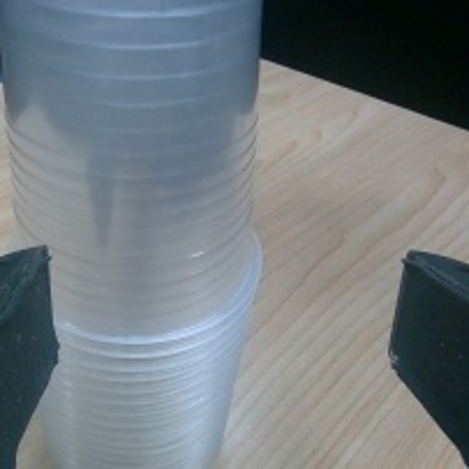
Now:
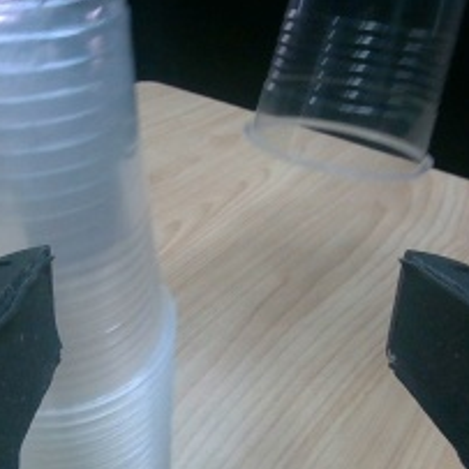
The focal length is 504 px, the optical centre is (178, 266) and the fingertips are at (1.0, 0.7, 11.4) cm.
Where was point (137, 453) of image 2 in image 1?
[198, 404]
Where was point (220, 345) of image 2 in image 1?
[274, 302]
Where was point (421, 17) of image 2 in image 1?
out of view
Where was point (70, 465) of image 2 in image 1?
[127, 404]
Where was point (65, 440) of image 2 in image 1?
[127, 374]
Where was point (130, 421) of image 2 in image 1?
[197, 366]
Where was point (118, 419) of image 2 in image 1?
[186, 361]
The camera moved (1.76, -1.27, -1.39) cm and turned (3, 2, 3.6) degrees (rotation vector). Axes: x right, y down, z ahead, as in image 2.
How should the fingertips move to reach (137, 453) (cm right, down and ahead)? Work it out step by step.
In image 1: (198, 404)
Lens distortion: small
Without the rotation = (198, 404) rotated by (-3, -2, -3.6) degrees = (190, 432)
Shift in x = 190 - 137 = 53 px
Pixels from centre = 190 - 178 = 12 px
Depth = (focal length * move right - pixels from centre * move ahead) / shift = (504 * 1.76 - 12 * (-1.39)) / 53 = (887.04 - (-16.68)) / 53 = 903.72 / 53 = 17.1 cm
Right of the camera = (x - centre x) * depth / focal length = (137 - 178) * 17.1 / 504 = -1.4 cm
Down from the camera = (y - centre y) * depth / focal length = (453 - 266) * 17.1 / 504 = 6.3 cm
From the fingertips = (right, down, depth) - fingertips = (-1.4, 6.3, 17.1) - (1.0, 0.7, 11.4) = (-2.4, 5.6, 5.7) cm
Between the fingers? no
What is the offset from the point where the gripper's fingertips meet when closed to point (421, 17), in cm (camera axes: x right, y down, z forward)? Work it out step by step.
In image 1: out of view, so can't triangulate
Estimated depth: about 14.7 cm
Right of the camera: about 7.2 cm
Down from the camera: about -7.4 cm
From the fingertips = (right, down, depth) - fingertips = (7.2, -7.4, 14.7) - (1.0, 0.7, 11.4) = (6.2, -8.1, 3.3) cm
Between the fingers? no
